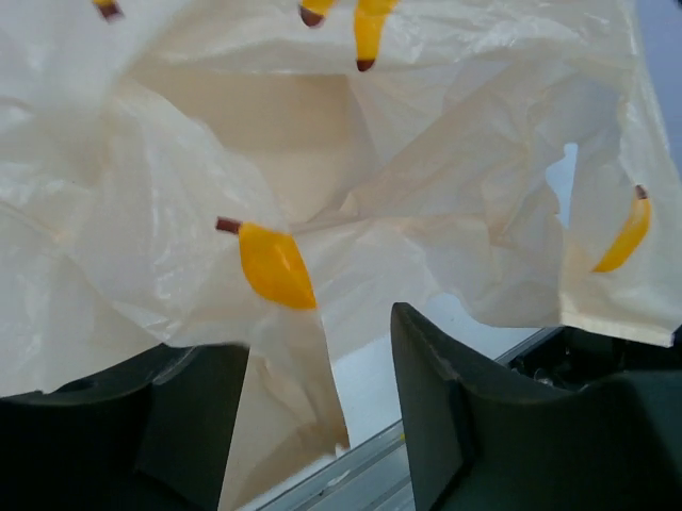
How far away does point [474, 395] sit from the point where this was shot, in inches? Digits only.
2.5

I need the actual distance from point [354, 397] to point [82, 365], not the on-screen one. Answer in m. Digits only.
0.196

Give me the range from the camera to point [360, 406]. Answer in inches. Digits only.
13.3

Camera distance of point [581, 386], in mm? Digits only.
457

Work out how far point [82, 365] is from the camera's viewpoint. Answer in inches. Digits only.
9.6

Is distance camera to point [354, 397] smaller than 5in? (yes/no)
No.

